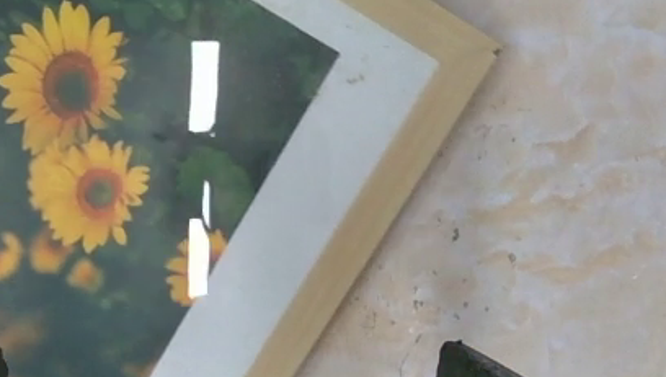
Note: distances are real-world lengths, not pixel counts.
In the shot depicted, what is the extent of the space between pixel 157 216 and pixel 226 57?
0.290 feet

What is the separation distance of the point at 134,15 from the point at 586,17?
0.220 metres

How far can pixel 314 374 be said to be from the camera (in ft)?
1.246

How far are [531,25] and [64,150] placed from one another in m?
0.244

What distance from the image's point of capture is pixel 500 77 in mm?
373

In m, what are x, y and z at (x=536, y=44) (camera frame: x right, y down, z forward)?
(0.098, -0.069, 0.370)

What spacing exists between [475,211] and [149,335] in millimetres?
184

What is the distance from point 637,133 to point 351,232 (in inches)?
5.57

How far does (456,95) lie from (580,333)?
5.14 inches

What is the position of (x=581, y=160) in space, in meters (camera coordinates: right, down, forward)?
(0.117, -0.012, 0.357)

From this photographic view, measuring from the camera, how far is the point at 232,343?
0.375m

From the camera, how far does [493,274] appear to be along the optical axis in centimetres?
36.2

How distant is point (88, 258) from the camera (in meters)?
0.364

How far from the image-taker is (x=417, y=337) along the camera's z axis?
0.368m

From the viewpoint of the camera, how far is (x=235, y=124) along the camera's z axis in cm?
36.3

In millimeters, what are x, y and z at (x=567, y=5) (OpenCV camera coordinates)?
(112, -87, 369)

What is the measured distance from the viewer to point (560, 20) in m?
0.368

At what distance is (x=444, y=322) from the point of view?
0.365 meters
